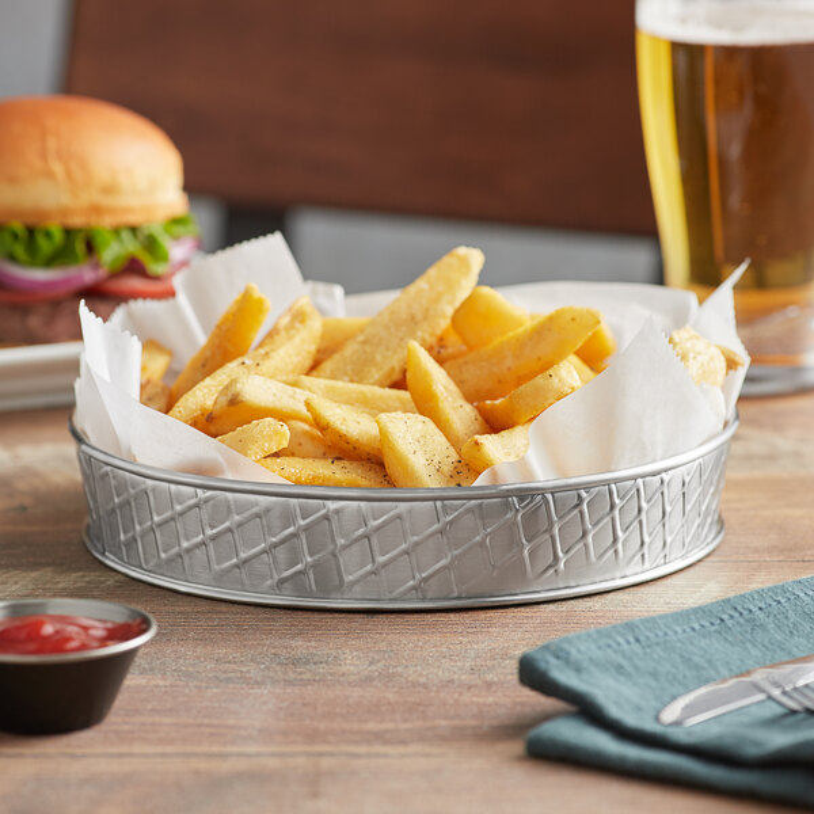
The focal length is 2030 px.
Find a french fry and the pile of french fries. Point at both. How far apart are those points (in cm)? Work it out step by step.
French fry: pixel (406, 322), depth ≈ 66.6 cm
Pile of french fries: pixel (394, 381), depth ≈ 66.3 cm
Offset across the image ≈ 2.0 cm
Depth offset = 66.6 - 66.3 = 0.3 cm
Distance = sqrt(offset across the image^2 + depth offset^2) = sqrt(2.0^2 + 0.3^2) = 2.0 cm
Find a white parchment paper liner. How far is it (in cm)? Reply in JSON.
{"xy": [558, 440], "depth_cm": 60.5}
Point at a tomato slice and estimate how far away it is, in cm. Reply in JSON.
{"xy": [134, 286], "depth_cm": 101.2}
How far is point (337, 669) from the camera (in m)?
0.570
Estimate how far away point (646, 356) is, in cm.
59.9
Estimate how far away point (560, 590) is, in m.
0.615
